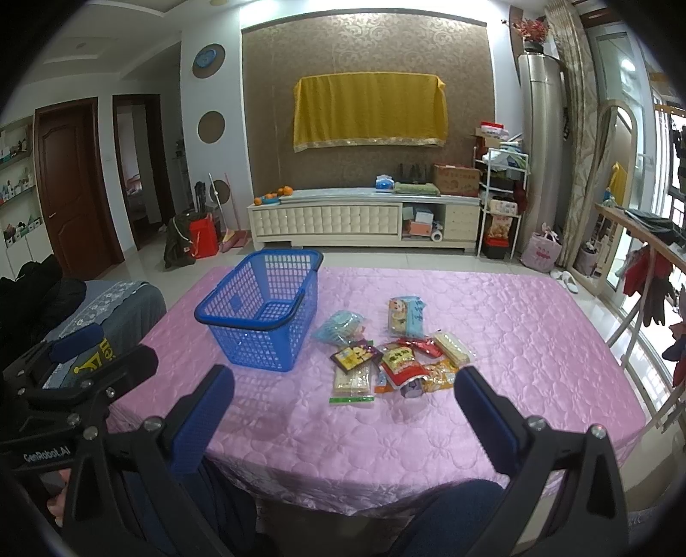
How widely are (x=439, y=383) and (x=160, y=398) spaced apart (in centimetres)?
49.2

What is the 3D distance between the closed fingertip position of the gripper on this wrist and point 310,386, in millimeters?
302

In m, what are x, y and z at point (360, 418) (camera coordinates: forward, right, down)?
(0.347, 0.023, 0.184)

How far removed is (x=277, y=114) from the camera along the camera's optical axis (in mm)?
1696

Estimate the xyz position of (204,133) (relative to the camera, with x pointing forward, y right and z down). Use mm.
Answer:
(1757, -1233, -1397)

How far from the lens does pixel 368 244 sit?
6.107 feet

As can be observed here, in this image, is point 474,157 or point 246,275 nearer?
point 246,275

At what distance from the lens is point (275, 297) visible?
60.9 centimetres

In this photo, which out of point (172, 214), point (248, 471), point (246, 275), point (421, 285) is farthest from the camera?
point (172, 214)

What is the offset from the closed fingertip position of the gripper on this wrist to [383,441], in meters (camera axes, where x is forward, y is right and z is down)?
(0.184, 0.053, 0.169)

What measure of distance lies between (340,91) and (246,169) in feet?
3.300

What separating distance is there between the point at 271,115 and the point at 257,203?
76.8 cm

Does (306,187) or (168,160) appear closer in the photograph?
(306,187)

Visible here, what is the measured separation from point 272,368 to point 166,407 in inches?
8.43

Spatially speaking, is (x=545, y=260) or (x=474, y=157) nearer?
(x=545, y=260)

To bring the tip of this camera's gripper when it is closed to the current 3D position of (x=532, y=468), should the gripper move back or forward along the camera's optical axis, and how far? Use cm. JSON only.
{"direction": "back", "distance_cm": 8.5}

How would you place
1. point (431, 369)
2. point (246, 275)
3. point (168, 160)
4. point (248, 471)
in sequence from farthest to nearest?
point (168, 160) > point (246, 275) > point (431, 369) > point (248, 471)

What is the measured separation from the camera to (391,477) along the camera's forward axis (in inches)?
10.50

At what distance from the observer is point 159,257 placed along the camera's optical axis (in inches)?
83.41

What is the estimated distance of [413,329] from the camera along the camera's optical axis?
1.549 ft

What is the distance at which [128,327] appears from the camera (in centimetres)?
63.4

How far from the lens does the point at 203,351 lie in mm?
467

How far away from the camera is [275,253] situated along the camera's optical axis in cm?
56.3

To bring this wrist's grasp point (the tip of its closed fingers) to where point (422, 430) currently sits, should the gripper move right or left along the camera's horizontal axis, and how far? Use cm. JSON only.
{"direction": "right", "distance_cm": 10.9}

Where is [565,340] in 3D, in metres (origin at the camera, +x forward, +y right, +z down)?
(0.418, 0.487, 0.109)

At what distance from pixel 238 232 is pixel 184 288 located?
815mm

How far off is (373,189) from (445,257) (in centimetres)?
72.0
